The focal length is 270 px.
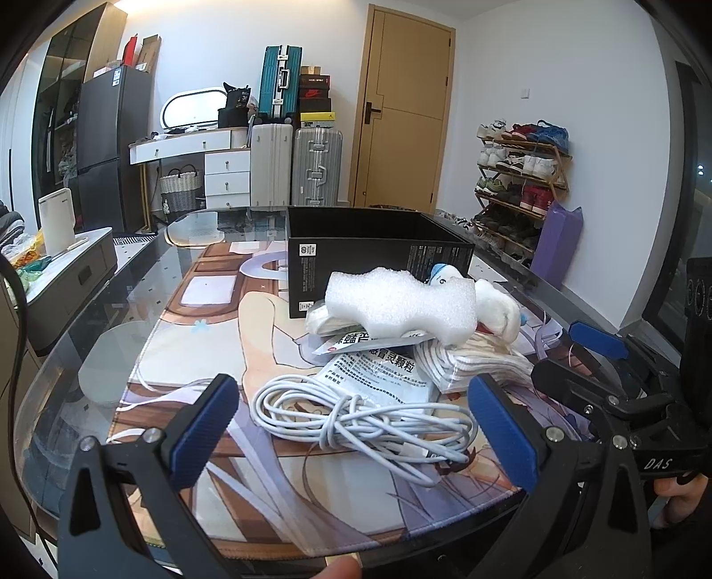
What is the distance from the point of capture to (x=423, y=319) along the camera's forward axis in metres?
0.151

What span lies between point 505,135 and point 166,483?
6.422ft

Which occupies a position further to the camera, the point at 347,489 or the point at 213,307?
the point at 213,307

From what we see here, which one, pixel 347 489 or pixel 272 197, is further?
pixel 272 197

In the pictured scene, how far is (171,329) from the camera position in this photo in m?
0.198

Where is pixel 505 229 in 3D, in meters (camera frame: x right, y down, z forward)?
(0.986, -0.438, 1.561)

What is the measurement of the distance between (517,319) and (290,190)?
1.951 meters

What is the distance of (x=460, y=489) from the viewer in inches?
4.44

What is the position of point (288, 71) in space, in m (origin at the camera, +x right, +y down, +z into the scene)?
(-0.469, -1.577, 1.398)

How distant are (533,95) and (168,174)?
2936 mm

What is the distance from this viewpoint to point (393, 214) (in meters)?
0.323

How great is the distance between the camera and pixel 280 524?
9.0 cm

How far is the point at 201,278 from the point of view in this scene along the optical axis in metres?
0.281

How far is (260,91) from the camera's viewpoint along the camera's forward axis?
142.8 centimetres

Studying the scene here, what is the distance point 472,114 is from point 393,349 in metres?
2.611

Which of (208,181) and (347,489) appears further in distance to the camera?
(208,181)

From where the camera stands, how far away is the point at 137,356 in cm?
16.3
